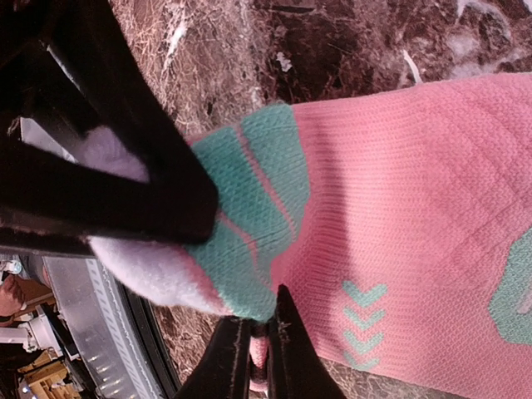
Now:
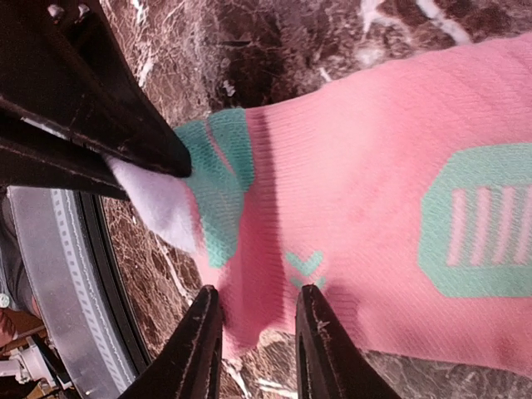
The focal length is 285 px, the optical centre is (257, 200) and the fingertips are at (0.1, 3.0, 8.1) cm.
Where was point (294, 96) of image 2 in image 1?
[368, 82]
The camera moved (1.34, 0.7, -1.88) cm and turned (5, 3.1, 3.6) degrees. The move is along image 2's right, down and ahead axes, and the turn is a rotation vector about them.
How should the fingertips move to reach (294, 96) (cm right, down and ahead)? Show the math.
Match in image 1: (368, 82)
Lens distortion: too large to triangulate
Depth ≈ 9.9 cm
Right of the camera ≈ 1.3 cm
Down from the camera ≈ -3.8 cm
From the fingertips = (right, down, depth) − fingertips = (1.3, -3.8, 9.9) − (0.1, 3.0, 8.1) = (1.2, -6.8, 1.8) cm
Between the fingers? no
